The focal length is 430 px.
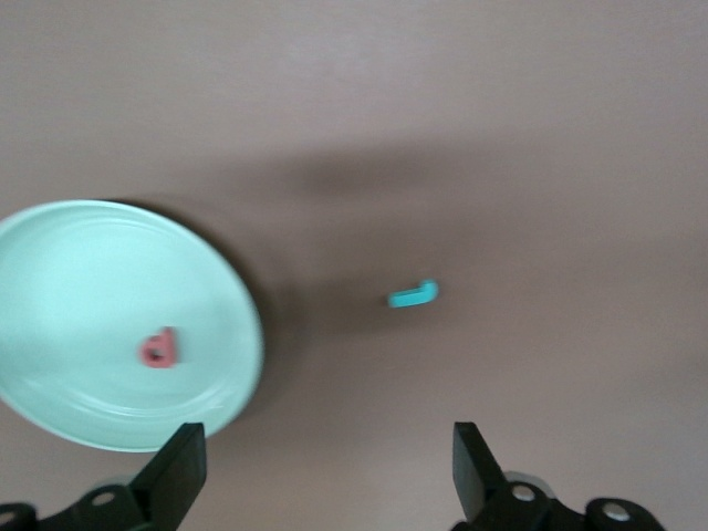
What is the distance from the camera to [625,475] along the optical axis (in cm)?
40.0

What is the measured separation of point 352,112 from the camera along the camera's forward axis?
10.73 inches

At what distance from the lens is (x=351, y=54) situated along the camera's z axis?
260mm

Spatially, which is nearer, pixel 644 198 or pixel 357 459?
pixel 644 198

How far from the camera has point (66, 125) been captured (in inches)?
10.52

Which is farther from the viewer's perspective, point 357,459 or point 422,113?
point 357,459

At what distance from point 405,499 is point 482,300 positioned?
210 mm

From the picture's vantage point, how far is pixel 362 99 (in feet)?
0.886

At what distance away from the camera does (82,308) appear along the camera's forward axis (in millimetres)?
308

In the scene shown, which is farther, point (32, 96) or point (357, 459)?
point (357, 459)

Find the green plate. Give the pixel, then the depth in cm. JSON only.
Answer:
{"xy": [66, 254], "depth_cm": 29.1}

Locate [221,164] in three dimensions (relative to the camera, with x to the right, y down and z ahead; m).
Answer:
(-0.089, -0.070, 0.281)

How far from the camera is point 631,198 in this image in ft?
0.990

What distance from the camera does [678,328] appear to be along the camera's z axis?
34.3 cm

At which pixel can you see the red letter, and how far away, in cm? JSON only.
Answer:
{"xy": [159, 351], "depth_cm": 32.3}

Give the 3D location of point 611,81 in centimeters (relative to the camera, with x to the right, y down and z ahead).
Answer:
(16.3, -12.1, 27.2)

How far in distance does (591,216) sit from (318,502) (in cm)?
33.7

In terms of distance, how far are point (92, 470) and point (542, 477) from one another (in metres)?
0.404

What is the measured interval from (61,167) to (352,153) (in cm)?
19.0
